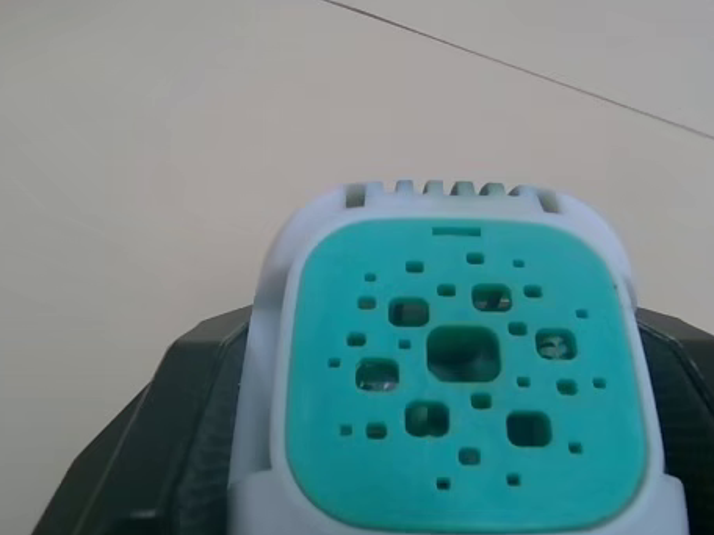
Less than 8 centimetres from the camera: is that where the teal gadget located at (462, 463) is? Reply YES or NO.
YES
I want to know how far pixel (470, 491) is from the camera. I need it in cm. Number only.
6.0
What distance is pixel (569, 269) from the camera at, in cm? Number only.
7.6
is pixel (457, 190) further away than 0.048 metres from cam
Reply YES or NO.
YES
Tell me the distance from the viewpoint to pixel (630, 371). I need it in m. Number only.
0.068
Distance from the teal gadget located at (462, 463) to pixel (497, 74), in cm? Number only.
16.5
